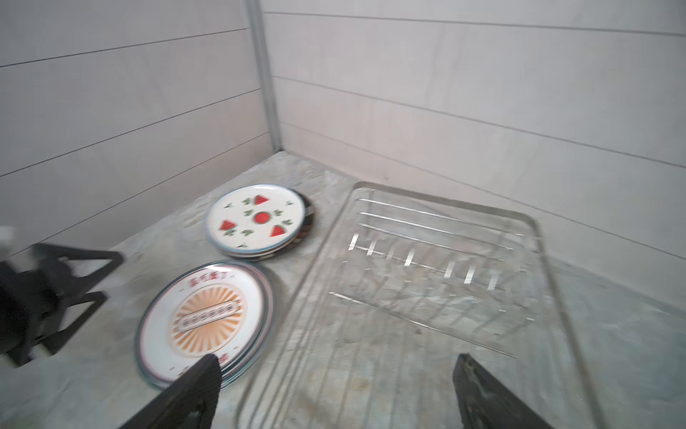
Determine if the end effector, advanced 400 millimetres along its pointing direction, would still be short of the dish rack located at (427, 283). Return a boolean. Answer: false
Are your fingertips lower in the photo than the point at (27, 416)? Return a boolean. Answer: False.
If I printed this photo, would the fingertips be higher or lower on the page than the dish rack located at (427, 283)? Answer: The fingertips are lower in the photo.
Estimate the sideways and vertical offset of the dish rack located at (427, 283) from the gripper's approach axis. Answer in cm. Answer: Move 18.2 centimetres right and 19.0 centimetres down.
